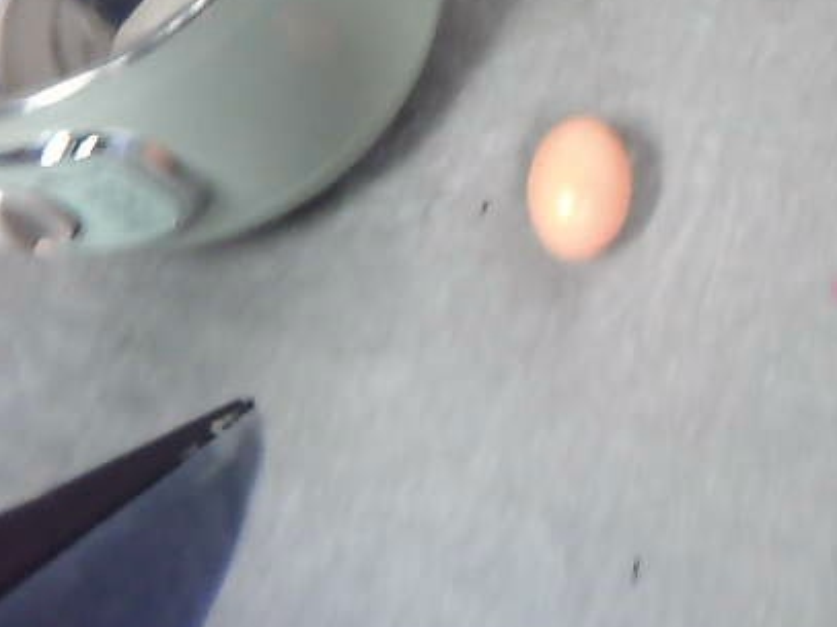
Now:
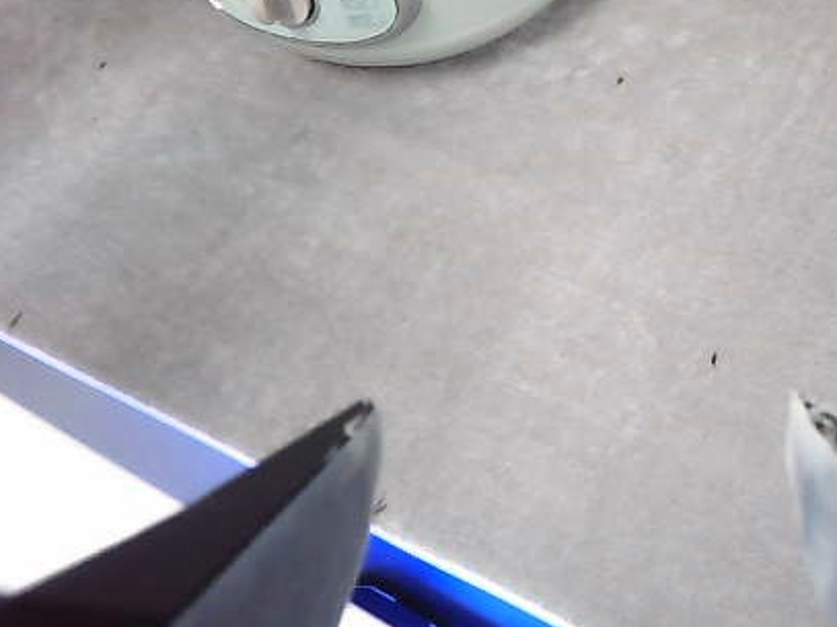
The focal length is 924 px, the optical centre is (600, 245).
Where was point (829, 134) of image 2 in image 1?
[738, 239]
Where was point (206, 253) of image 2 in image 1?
hidden
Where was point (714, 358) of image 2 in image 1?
[638, 562]
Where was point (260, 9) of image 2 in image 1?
[9, 240]
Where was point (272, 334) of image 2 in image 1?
hidden
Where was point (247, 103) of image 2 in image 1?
[62, 309]
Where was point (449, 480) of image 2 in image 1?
out of view
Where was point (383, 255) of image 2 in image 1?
hidden
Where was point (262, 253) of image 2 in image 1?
hidden
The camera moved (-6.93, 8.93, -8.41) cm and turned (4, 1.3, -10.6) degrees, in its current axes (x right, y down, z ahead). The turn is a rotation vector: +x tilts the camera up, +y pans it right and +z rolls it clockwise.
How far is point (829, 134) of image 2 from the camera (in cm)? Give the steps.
In image 1: (738, 239)
Lens distortion: small
Without the rotation = (738, 239) rotated by (-4, -1.3, 10.6) degrees = (710, 327)
Parallax in y = 327 - 134 = 193 px
Pixels from centre = 327 - 245 = 82 px
Depth = (focal length * move down - pixels from centre * move ahead) / parallax = (924 * 8.93 - 82 * (-8.41)) / 193 = (8251.32 - (-689.62)) / 193 = 8940.94 / 193 = 46.3 cm
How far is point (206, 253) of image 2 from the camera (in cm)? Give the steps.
In image 1: hidden, so can't triangulate
Estimated depth ≈ 46.6 cm
